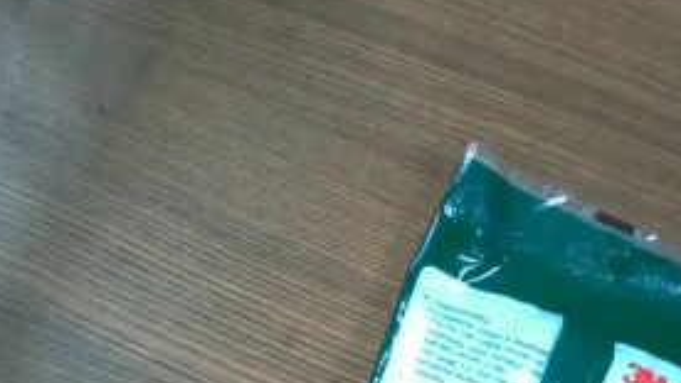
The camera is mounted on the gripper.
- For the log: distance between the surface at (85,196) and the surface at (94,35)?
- 60 mm
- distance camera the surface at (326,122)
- 297 mm
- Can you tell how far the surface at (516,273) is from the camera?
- 274 mm
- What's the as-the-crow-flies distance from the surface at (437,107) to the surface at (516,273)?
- 69 mm
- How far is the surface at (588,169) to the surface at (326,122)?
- 99 mm
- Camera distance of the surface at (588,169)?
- 300 mm
